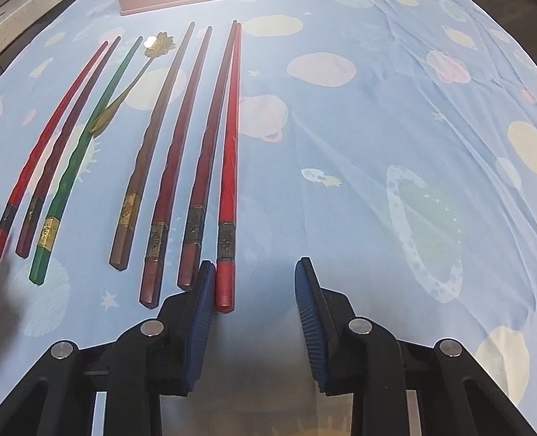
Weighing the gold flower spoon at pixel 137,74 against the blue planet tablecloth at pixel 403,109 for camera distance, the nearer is the blue planet tablecloth.
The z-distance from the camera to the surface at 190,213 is 14.3 centimeters.
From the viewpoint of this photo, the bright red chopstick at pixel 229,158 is 15.8 centimeters away.
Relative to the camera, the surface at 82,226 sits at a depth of 14.4 centimeters.
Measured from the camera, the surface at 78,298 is 12.5 centimeters away.
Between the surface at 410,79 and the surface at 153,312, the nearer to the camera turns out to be the surface at 153,312.
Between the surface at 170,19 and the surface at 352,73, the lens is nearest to the surface at 352,73.
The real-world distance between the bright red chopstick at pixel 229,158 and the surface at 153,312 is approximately 8.6 centimeters.
